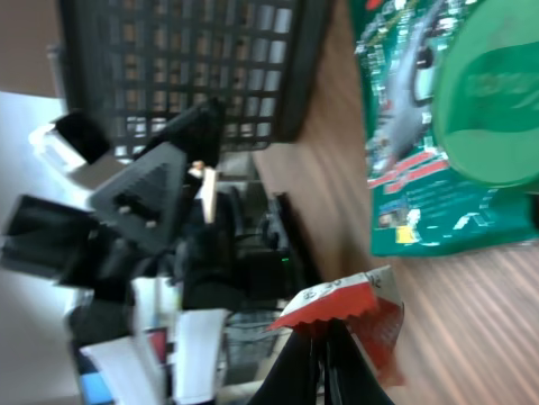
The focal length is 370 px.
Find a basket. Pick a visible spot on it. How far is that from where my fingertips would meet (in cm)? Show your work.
Where the fingertips would meet: at (320, 335), depth: about 9.5 cm
Basket: at (156, 55), depth: about 38.5 cm
Ahead = object depth - fingertip depth = 38.5 - 9.5 = 29.0 cm
Right of the fingertips: about -17.5 cm
Down from the fingertips: about -19.0 cm
Distance = sqrt(ahead^2 + right^2 + down^2) = sqrt(29.0^2 + (-17.5)^2 + (-19.0)^2) = 38.8 cm
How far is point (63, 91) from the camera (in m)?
0.363
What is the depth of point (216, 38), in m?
0.401
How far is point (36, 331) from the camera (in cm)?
307.2
